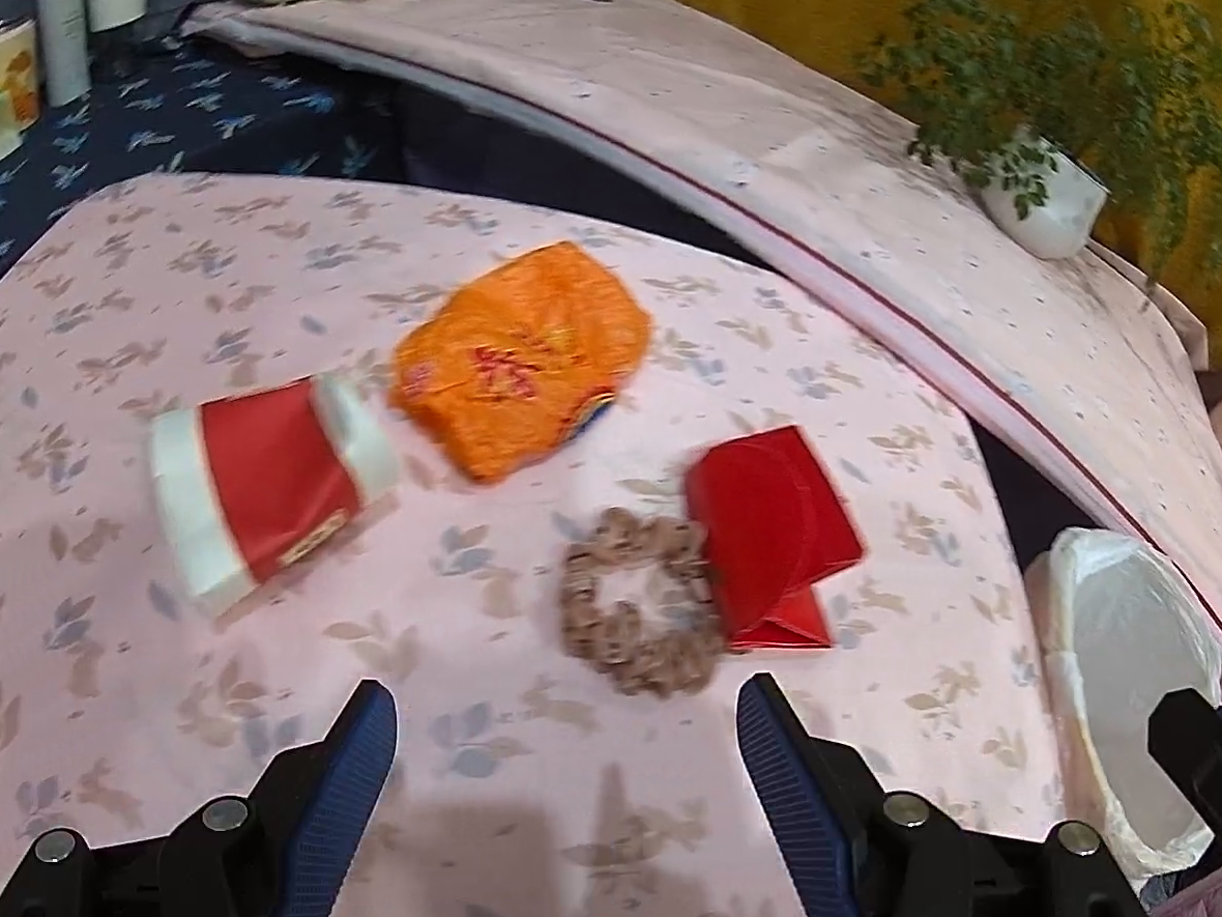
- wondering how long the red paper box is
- around 9.0 cm
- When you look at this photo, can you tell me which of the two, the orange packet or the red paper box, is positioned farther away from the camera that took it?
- the orange packet
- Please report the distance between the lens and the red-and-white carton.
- around 20.1 cm
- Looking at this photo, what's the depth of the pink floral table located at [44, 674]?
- around 17.7 cm
